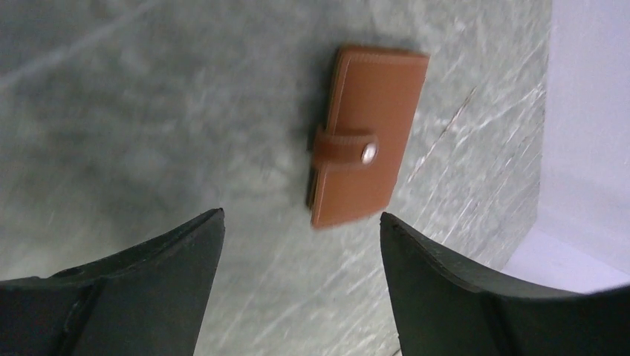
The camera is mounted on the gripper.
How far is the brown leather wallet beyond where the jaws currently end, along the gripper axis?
4 cm
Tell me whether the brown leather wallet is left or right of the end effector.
Right
